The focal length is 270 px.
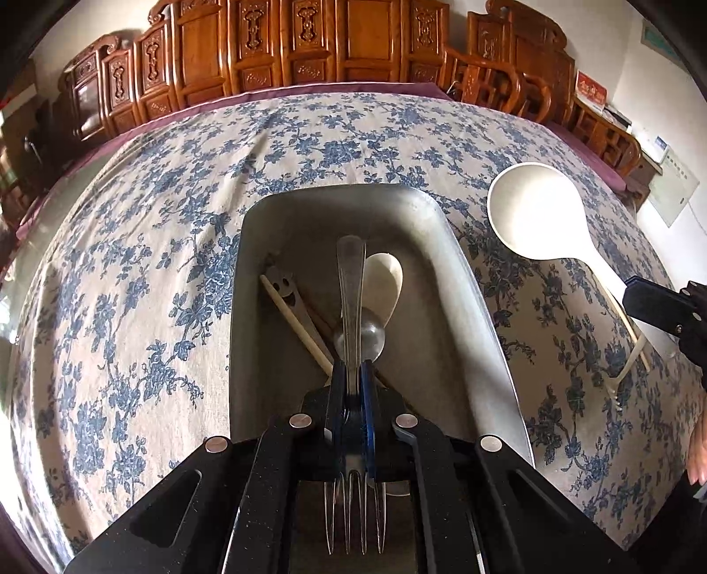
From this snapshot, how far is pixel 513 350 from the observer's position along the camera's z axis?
16.9cm

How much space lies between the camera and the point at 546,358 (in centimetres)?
16.5

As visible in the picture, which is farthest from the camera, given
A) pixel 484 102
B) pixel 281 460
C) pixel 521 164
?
pixel 484 102

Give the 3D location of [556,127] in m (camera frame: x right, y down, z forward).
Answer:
(0.975, -0.830, 0.823)

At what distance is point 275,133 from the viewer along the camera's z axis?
0.325 meters

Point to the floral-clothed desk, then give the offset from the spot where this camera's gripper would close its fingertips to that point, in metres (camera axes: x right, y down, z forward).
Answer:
[133,265], offset (-0.213, -0.069, 0.068)

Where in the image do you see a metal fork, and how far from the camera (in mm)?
(350, 283), 154 mm

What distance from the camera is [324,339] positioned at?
160mm

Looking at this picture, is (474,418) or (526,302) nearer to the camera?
(474,418)

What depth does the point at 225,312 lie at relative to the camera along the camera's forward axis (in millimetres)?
178

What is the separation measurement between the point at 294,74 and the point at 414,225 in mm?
1112

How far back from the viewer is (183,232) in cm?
21.8

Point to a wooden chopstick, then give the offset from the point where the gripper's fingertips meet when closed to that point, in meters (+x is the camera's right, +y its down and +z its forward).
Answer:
(296,322), offset (-0.033, -0.022, 0.027)

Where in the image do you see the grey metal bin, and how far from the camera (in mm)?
(469,283), 134 mm

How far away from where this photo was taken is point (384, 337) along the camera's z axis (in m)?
0.159

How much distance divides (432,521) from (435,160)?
0.343m

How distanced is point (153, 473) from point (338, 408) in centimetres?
14.9

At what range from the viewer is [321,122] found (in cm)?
34.2

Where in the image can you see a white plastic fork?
(628, 367)

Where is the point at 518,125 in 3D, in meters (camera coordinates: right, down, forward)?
(0.378, -0.399, 0.437)

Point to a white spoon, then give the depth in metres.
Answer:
(383, 278), 0.170 metres

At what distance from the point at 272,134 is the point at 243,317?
1.044ft

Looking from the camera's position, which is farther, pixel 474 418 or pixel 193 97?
pixel 193 97
